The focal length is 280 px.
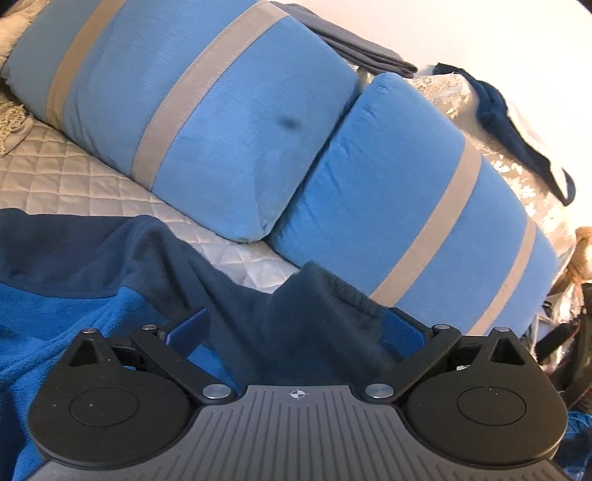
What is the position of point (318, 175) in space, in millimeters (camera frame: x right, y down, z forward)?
(26, -90, 334)

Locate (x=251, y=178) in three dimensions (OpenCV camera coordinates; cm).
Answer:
(-5.2, -7.9, 30.4)

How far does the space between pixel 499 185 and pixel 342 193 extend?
10.27 inches

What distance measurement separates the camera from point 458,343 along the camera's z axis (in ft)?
0.264

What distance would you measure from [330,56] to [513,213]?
0.361 m

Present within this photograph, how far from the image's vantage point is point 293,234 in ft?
1.148

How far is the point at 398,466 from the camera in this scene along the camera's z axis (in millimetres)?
36

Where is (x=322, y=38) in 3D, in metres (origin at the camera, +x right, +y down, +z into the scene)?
(0.040, -0.328, 0.339)

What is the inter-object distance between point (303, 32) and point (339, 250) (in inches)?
11.60

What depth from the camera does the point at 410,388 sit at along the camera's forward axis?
0.061 meters

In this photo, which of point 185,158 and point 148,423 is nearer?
point 148,423

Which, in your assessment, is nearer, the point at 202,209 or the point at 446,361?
the point at 446,361

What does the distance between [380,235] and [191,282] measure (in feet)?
0.753

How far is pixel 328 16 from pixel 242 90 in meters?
0.389

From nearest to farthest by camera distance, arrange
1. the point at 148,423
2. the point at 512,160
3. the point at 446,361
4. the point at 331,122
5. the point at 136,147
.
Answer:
1. the point at 148,423
2. the point at 446,361
3. the point at 136,147
4. the point at 331,122
5. the point at 512,160

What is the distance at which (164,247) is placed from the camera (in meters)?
0.215

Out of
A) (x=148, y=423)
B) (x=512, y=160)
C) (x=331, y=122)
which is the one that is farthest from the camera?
(x=512, y=160)

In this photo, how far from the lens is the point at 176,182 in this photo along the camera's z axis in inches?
11.91

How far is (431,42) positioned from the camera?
43.6cm

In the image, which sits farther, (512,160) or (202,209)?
(512,160)

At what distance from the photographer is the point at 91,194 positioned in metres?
0.250

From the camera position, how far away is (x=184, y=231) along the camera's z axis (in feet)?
1.014
